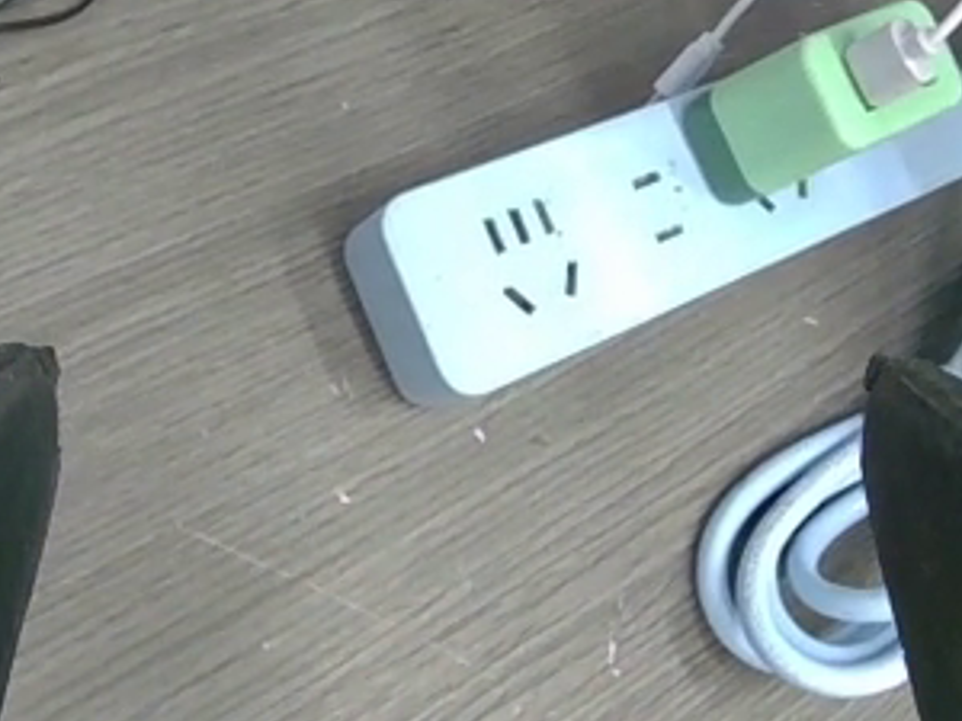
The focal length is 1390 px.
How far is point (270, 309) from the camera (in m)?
0.289
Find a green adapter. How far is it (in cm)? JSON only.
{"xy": [787, 113], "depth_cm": 28.5}
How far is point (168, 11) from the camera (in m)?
0.295
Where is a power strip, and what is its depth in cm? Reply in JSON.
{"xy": [553, 248], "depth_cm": 29.1}
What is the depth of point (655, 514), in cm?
31.8
